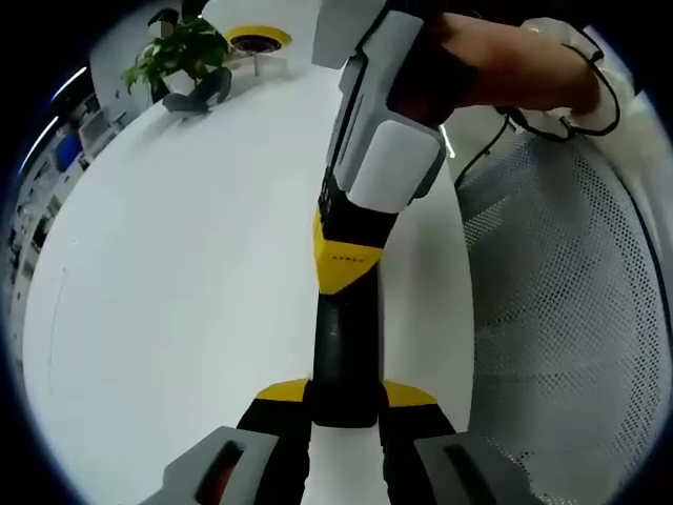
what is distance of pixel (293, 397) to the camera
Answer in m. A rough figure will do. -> 0.08 metres
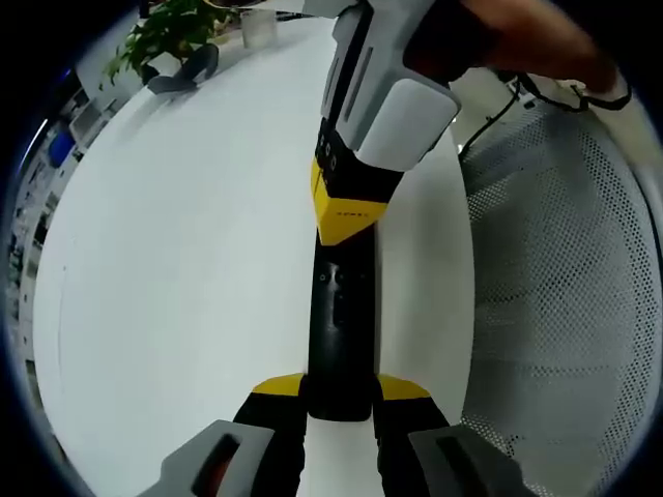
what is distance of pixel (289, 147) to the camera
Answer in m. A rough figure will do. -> 0.18 metres
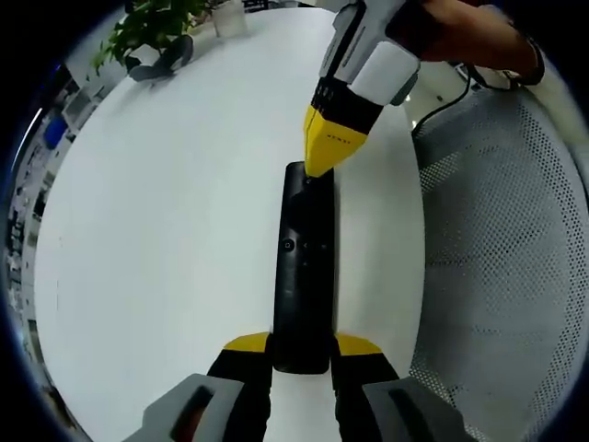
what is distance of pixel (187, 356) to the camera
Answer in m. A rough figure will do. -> 0.12 metres
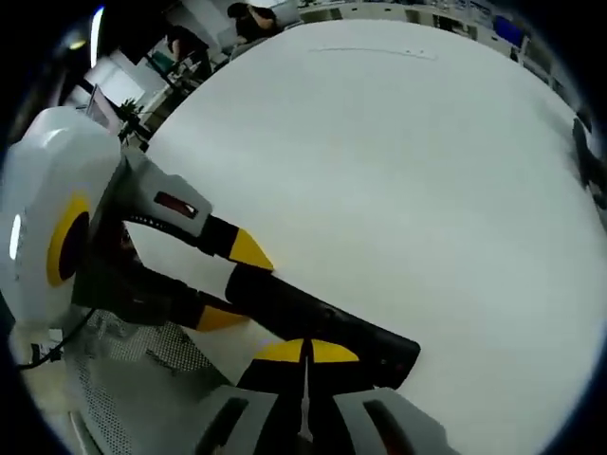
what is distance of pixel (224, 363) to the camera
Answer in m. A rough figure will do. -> 0.15 metres
